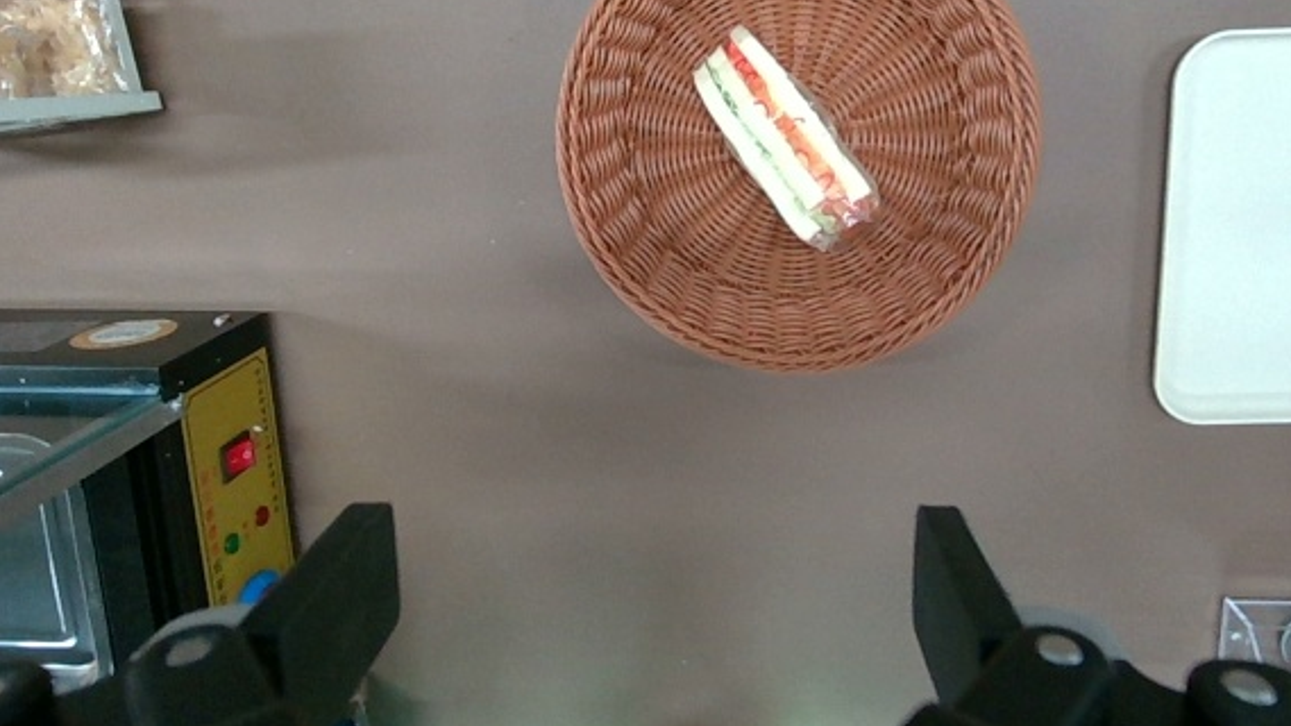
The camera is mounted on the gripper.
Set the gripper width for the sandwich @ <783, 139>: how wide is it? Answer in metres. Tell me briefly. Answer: I'd put it at 0.051 m.
